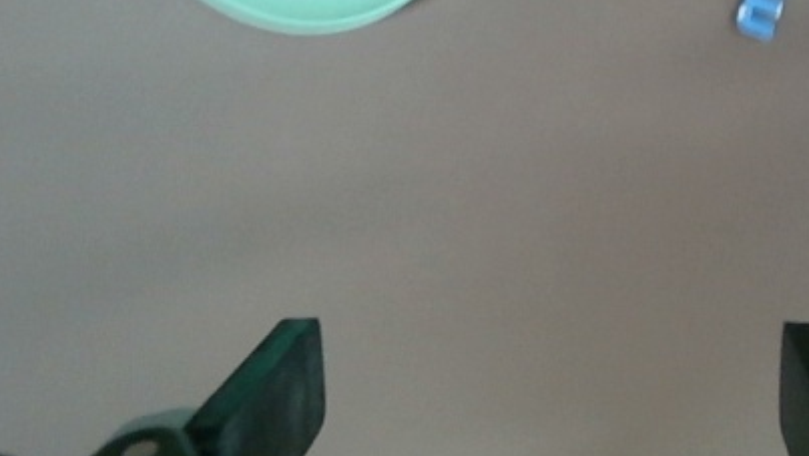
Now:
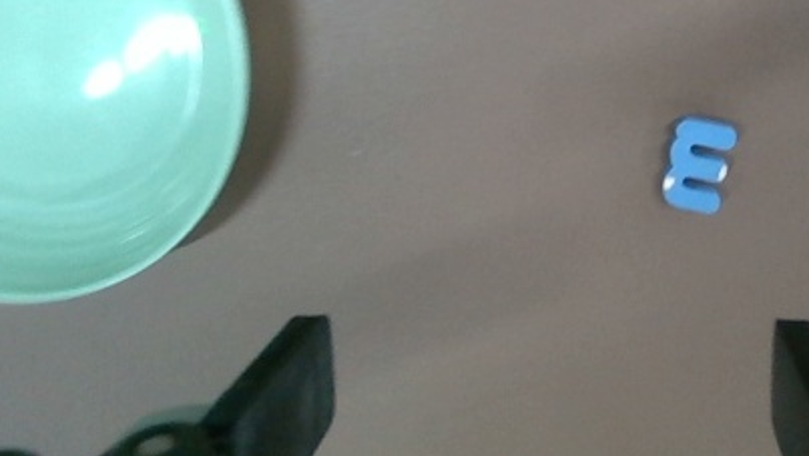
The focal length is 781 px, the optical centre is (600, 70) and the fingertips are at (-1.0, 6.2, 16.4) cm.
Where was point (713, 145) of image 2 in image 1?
out of view
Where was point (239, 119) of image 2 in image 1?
out of view
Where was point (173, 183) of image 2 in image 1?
out of view
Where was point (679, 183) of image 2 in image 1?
[748, 16]
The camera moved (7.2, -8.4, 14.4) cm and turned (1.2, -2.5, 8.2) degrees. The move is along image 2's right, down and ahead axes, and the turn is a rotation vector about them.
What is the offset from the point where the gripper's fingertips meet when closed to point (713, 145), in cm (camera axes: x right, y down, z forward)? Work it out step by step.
Match in image 1: out of view, so can't triangulate
Depth by eye ≈ 30.9 cm
Right of the camera = (x − centre x) × depth / focal length = (713 − 600) × 30.9 / 781 = 4.5 cm
Down from the camera = (y − centre y) × depth / focal length = (145 − 70) × 30.9 / 781 = 3.0 cm
From the fingertips = (right, down, depth) − fingertips = (4.5, 3.0, 30.9) − (-1.0, 6.2, 16.4) = (5.5, -3.2, 14.5) cm
Between the fingers? no
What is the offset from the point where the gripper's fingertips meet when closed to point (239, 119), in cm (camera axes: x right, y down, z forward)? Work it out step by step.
Match in image 1: out of view, so can't triangulate
Depth by eye ≈ 28.9 cm
Right of the camera = (x − centre x) × depth / focal length = (239 − 600) × 28.9 / 781 = -13.4 cm
Down from the camera = (y − centre y) × depth / focal length = (119 − 70) × 28.9 / 781 = 1.8 cm
From the fingertips = (right, down, depth) − fingertips = (-13.4, 1.8, 28.9) − (-1.0, 6.2, 16.4) = (-12.4, -4.4, 12.5) cm
Between the fingers? no
